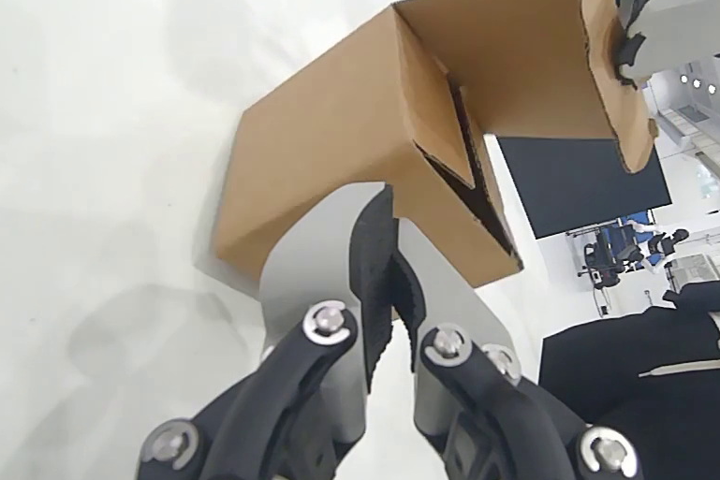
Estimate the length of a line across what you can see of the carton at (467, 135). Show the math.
Physical size ~ 15.3 cm
Edge pixels: (219, 206), (637, 87)
Size in pixels = sqrt((637 - 219)**2 + (206 - 87)**2) = 435 px
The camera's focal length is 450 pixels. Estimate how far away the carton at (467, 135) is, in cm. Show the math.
Depth = focal length * physical size / size in pixels = 450 * 15.3 / 435 = 15.8 cm
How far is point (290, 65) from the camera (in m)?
0.25
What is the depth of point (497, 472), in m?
0.07
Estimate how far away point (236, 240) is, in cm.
15.6
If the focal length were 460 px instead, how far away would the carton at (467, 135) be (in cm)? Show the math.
Depth = focal length * physical size / size in pixels = 460 * 15.3 / 435 = 16.2 cm
